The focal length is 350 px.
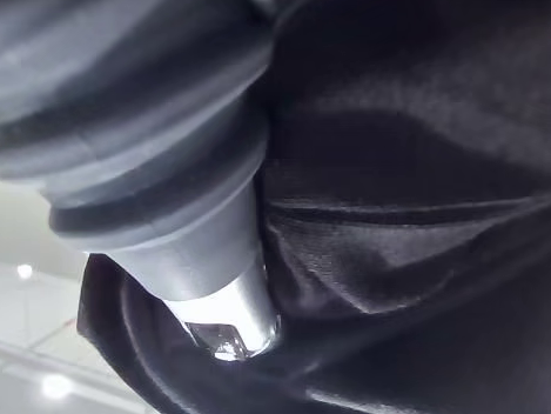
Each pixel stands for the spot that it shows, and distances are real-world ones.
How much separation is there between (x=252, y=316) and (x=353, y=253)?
2.8 cm

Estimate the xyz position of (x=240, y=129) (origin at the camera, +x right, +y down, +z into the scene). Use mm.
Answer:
(-6, -14, 65)

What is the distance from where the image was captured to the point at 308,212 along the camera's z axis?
72mm

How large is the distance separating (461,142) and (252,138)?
0.039m

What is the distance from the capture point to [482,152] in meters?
0.072

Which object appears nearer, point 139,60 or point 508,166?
point 139,60

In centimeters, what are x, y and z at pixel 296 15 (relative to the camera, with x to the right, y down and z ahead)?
(0.4, -3.4, 6.9)

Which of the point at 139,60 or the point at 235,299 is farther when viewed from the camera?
the point at 235,299

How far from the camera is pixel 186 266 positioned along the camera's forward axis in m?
0.066

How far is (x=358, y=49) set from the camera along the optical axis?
0.225 ft

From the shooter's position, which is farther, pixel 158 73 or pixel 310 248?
pixel 310 248

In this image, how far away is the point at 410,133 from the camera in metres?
0.072

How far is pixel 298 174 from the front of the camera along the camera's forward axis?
0.232 ft

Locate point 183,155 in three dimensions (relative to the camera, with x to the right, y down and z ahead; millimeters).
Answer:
(-16, -9, 62)

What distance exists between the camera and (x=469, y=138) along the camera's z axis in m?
0.071

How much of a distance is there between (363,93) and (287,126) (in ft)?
0.048

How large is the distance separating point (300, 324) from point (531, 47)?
0.233 feet

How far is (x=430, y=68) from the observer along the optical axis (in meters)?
0.068

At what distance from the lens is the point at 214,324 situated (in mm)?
79

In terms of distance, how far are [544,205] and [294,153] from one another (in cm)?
6.1
